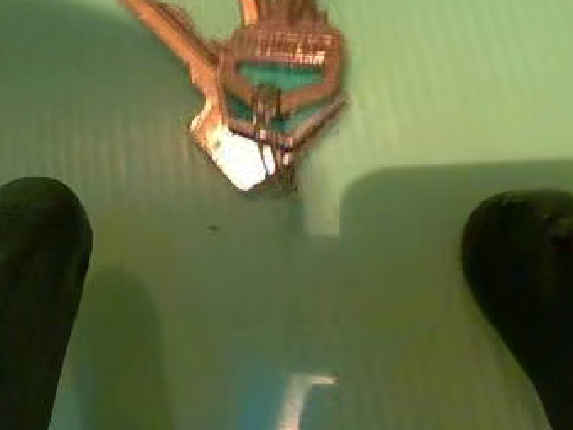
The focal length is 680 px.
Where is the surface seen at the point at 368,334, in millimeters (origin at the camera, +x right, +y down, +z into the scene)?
(12, 18, 107)

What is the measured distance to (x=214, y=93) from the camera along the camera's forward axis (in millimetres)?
116

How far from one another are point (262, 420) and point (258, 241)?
2.8 cm

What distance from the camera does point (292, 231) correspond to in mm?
113

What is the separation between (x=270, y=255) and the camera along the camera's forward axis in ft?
0.37

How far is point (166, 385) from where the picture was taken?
0.11 m

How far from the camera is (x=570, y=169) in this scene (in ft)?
0.37

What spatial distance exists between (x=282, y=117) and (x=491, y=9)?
4.1 centimetres

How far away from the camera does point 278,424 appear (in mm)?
105

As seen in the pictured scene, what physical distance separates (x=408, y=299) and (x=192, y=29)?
0.196 feet

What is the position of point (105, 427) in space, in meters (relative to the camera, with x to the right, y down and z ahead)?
(-0.028, 0.033, 0.106)

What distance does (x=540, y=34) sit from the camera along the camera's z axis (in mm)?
117

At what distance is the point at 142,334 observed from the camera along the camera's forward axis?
0.360ft

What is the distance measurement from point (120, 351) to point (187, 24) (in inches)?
2.30

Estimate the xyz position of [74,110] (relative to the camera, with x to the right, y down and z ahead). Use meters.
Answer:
(-0.038, -0.019, 0.120)

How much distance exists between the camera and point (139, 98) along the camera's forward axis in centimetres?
12.0

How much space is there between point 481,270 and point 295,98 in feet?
0.13
